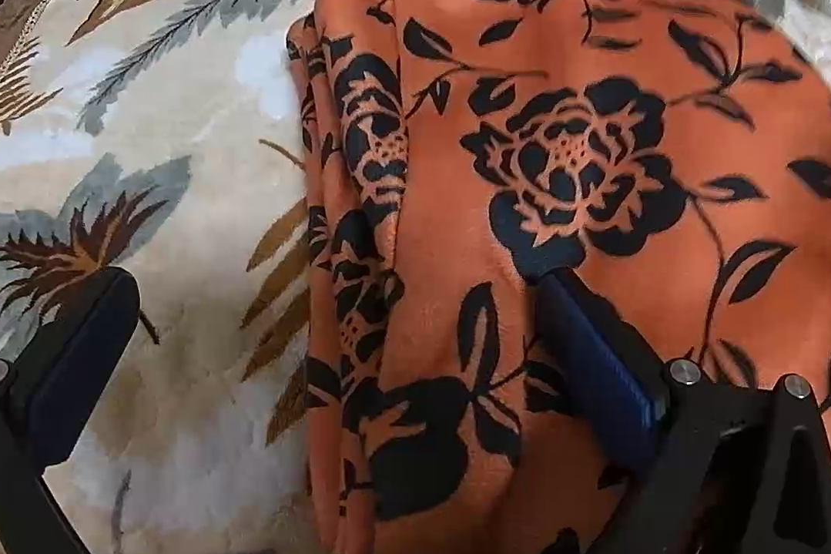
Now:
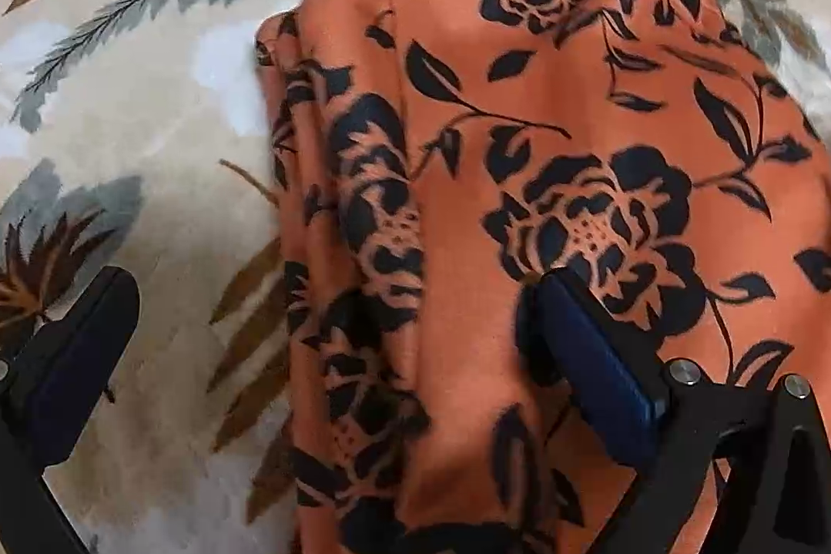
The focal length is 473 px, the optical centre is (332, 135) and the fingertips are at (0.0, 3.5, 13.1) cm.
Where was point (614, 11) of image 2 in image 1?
out of view
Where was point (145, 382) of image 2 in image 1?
[186, 324]
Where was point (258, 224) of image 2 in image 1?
[290, 187]
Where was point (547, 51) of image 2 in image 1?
[532, 16]
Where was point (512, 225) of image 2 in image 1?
[494, 147]
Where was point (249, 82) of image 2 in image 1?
[285, 78]
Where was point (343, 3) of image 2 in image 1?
out of view
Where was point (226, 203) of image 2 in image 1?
[263, 172]
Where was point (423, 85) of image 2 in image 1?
[417, 49]
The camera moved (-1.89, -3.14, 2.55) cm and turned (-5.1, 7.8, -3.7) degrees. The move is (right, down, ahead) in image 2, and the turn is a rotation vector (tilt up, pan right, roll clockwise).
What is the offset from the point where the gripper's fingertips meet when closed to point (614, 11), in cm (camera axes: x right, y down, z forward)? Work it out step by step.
Match in image 1: out of view, so can't triangulate
Estimated depth ≈ 16.9 cm
Right of the camera ≈ 11.9 cm
Down from the camera ≈ -5.2 cm
Offset = (right, down, depth) − fingertips = (11.9, -5.2, 16.9) − (0.0, 3.5, 13.1) = (11.9, -8.7, 3.8) cm
Between the fingers? no
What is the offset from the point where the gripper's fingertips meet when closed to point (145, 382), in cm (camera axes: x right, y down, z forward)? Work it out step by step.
Match in image 1: (186, 324)
Lens distortion: too large to triangulate
Estimated depth ≈ 13.8 cm
Right of the camera ≈ -6.5 cm
Down from the camera ≈ 8.5 cm
Offset = (right, down, depth) − fingertips = (-6.5, 8.5, 13.8) − (0.0, 3.5, 13.1) = (-6.5, 5.0, 0.7) cm
Between the fingers? no
